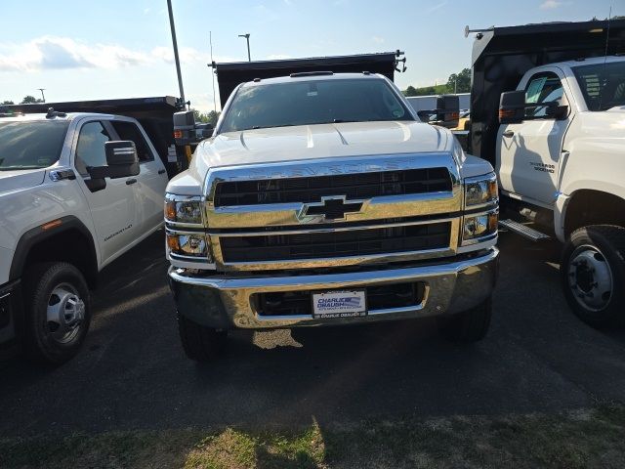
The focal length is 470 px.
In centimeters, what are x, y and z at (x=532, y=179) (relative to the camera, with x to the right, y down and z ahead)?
(229, -57, 486)

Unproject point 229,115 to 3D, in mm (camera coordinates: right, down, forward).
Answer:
(-746, -1073, 4230)

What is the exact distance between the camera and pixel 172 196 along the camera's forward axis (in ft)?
9.16

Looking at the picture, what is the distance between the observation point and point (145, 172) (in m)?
5.76

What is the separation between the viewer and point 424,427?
266cm

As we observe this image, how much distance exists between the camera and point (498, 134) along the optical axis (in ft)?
18.5

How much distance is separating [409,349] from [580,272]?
1637 millimetres

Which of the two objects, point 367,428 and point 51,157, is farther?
point 51,157

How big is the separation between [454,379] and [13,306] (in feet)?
9.74

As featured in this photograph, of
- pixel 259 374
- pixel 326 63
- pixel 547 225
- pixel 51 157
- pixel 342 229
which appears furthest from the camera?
pixel 326 63

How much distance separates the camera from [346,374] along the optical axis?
10.7ft

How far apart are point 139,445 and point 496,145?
5.03m

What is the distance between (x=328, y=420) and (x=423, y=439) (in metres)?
0.56

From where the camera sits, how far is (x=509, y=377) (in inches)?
123

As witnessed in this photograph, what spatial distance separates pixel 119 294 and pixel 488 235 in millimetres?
4011

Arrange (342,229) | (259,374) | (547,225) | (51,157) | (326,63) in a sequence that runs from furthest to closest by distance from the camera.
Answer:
(326,63), (547,225), (51,157), (259,374), (342,229)

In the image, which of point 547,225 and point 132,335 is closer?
point 132,335

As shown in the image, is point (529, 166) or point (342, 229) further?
point (529, 166)

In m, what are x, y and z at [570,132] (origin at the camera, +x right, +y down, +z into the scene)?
(2.31, -0.91, 4.18)

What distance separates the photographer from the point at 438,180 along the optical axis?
8.83ft

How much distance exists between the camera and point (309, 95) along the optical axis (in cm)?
432

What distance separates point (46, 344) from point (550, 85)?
5238 mm

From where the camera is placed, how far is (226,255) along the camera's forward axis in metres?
2.74
